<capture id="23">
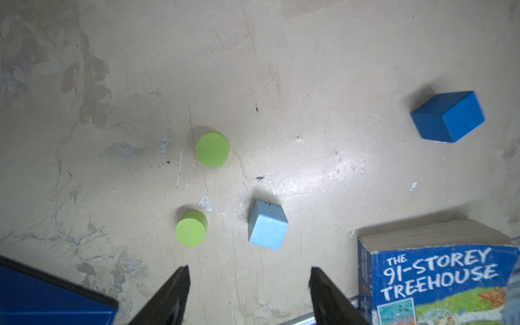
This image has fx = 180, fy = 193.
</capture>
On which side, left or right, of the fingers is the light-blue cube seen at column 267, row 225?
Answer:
Right for the light-blue cube seen at column 267, row 225.
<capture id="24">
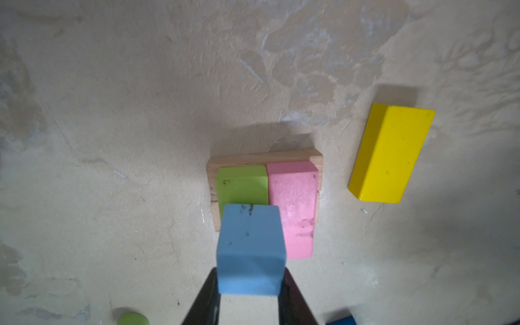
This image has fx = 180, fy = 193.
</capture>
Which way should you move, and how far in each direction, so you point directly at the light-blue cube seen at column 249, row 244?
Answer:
0.1 cm to the right and 2.0 cm up to line up with the light-blue cube seen at column 249, row 244.
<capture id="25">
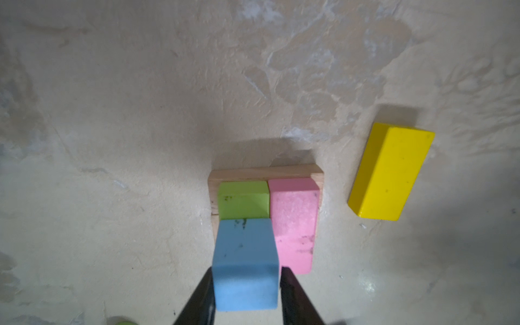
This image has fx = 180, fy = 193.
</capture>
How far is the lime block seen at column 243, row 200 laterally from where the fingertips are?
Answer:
0.3 cm to the left, approximately.
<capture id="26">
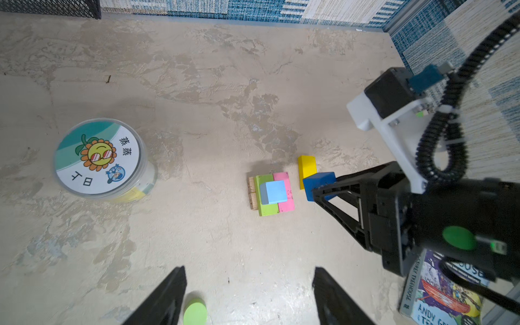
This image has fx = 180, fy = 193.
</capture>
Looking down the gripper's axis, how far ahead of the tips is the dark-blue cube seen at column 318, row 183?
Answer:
Roughly 13.5 cm.
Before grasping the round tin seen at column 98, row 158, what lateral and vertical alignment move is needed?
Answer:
Shift 15.7 cm to the left and 0.1 cm up.
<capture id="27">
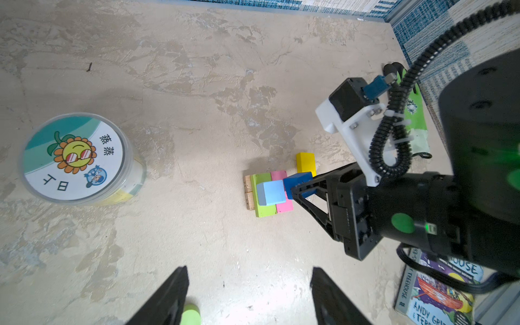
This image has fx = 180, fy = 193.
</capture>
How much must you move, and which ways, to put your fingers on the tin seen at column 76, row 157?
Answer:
16.0 cm to the left, 1.1 cm up and 9.2 cm forward in the hand's frame.
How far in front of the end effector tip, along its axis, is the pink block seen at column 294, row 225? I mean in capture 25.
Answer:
I'd say 1.9 cm.
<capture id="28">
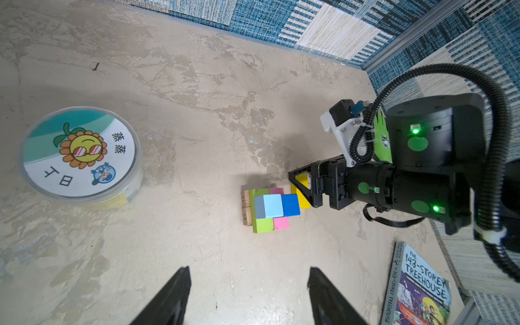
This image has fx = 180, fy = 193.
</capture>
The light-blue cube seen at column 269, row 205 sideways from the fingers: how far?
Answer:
About 2.9 cm to the right.
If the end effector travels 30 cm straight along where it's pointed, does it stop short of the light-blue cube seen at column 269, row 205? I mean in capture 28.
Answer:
No
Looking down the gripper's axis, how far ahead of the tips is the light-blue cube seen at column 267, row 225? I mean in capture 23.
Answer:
Around 6.3 cm forward.
